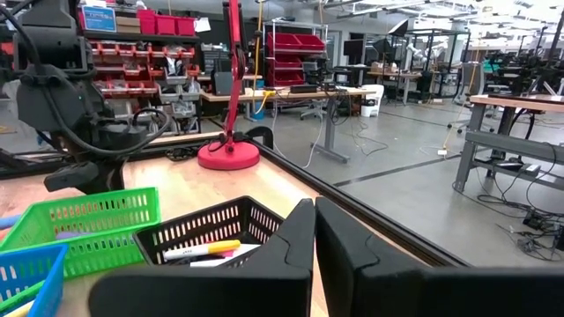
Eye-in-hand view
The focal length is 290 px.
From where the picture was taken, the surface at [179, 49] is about 219 cm away.
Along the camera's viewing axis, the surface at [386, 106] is 541 cm out.
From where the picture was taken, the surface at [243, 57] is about 48 cm away.
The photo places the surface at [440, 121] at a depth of 470 cm.
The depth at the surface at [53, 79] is 34 cm.
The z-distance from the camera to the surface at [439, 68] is 519 cm.
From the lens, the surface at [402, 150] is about 337 cm away.
